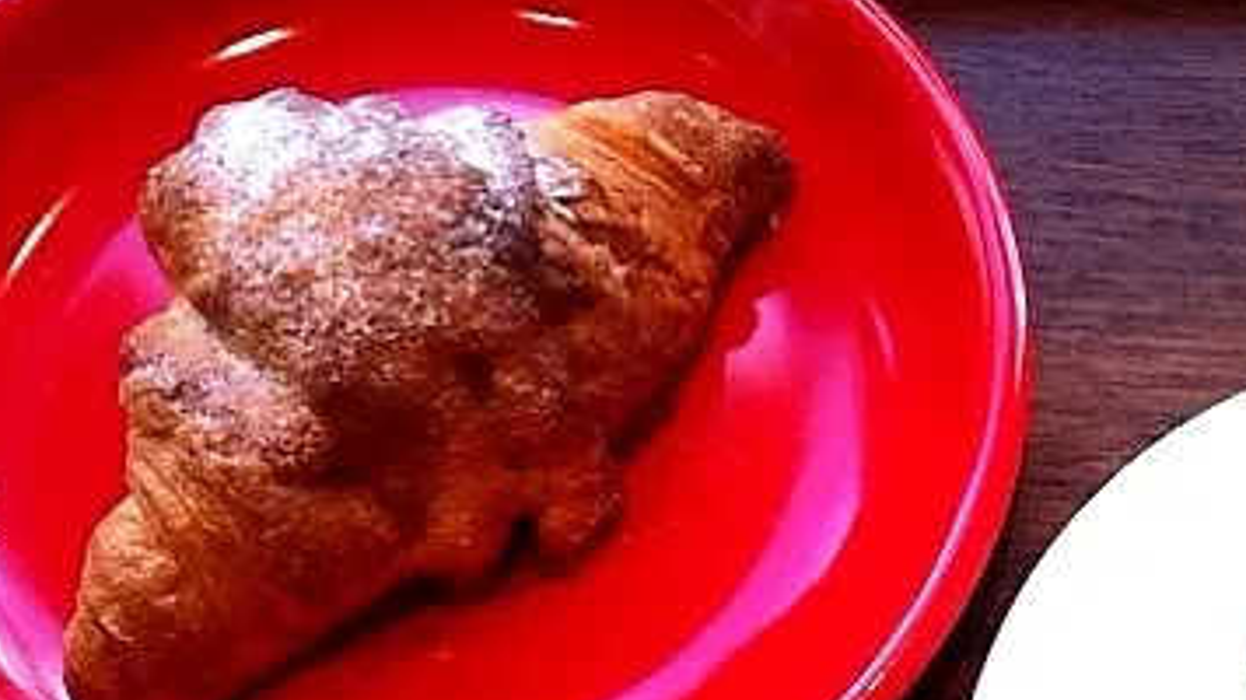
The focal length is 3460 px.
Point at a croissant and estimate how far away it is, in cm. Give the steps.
Pixel: (386, 365)
Endpoints: (64, 645), (708, 106)
Size in pixels = √((708 − 64)² + (645 − 106)²) = 840 px
Real size ≈ 12.3 cm
Depth = focal length × real size ÷ size in pixels = 3460 × 12.3 ÷ 840 = 50.7 cm
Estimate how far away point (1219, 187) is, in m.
0.56
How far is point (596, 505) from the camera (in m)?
0.52
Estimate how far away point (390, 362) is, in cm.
50.1
